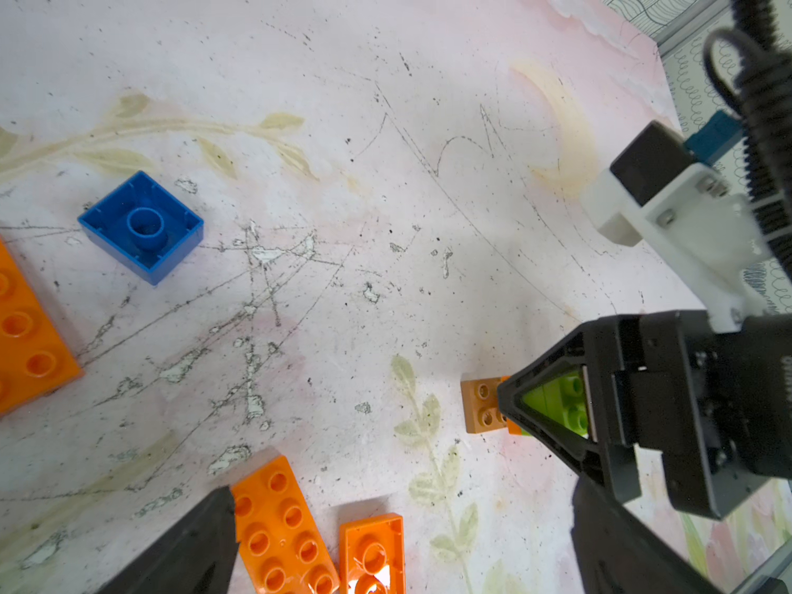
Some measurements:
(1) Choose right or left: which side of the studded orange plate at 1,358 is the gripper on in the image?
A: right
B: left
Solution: A
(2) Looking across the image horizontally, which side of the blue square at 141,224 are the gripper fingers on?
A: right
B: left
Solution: A
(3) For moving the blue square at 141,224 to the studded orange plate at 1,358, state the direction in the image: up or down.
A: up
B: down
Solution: B
